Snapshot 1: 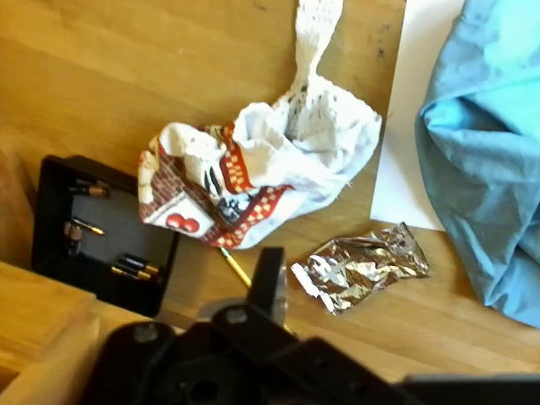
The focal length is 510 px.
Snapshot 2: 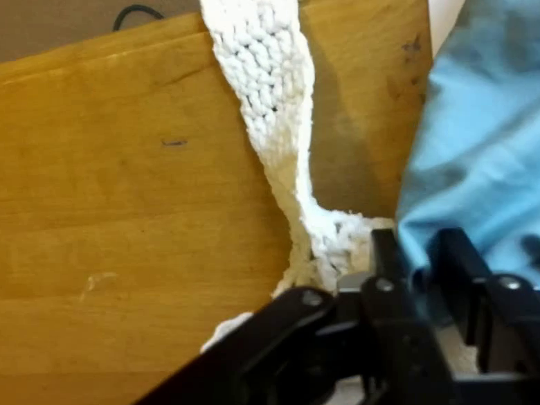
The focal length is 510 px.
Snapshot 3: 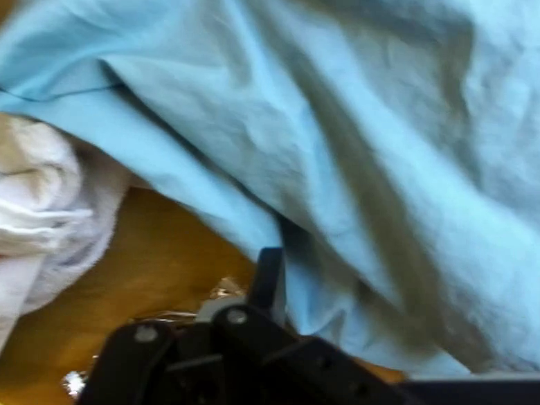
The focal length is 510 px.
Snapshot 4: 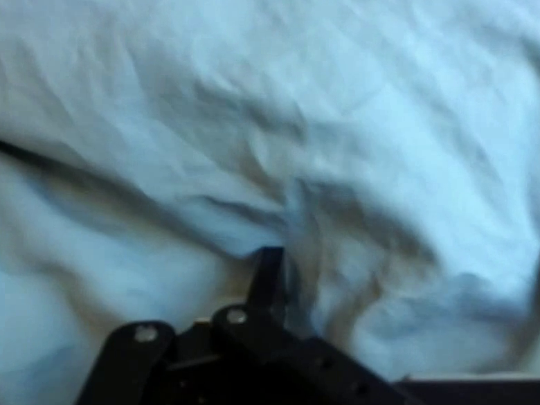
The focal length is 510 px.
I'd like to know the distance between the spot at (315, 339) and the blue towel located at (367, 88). 7.3 cm
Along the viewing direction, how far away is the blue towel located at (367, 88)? 13.9 cm
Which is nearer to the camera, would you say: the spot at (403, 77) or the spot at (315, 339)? The spot at (315, 339)
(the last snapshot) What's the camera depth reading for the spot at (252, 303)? 12.6 cm
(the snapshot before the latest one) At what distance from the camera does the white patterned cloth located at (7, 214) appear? 26.6 cm
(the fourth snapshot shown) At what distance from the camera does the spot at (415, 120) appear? 14.0 cm
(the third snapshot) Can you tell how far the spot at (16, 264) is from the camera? 30.8 cm
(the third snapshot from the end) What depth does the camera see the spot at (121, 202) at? 29.1 cm
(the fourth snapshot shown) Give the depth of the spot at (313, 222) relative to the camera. 14.5 cm
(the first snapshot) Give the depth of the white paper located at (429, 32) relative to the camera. 48.3 cm
